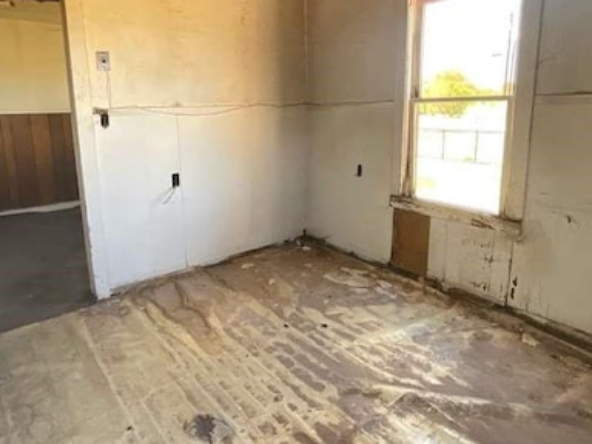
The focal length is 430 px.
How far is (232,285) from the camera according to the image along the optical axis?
10.7 ft

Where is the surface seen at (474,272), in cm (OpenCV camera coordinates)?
(117, 31, 291)

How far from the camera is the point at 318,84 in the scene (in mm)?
3764

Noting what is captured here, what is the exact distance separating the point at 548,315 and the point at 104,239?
9.45 ft

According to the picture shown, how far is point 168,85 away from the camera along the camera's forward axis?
3.06 m

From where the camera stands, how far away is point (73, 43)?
2557 mm

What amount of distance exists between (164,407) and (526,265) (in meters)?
2.15

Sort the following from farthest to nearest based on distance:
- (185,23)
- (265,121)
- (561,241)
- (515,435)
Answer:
1. (265,121)
2. (185,23)
3. (561,241)
4. (515,435)

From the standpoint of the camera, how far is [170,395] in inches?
82.8

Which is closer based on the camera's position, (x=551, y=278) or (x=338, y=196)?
(x=551, y=278)

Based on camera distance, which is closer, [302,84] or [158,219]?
[158,219]

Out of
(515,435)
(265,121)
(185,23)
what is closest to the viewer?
(515,435)

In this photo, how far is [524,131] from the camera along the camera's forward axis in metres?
2.46

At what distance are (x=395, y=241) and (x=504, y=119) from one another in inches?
47.9

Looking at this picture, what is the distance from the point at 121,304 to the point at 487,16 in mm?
3044

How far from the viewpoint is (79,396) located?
82.0 inches

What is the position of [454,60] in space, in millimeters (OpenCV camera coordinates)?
(1049, -1086, 2775)

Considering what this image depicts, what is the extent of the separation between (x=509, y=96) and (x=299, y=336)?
6.21ft

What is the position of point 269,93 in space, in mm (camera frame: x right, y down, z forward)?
(-245, -1154, 3660)

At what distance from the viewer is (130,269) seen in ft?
10.4

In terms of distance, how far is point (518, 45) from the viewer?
7.81 ft

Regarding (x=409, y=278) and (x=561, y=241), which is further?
(x=409, y=278)

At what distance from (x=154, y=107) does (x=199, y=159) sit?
550mm
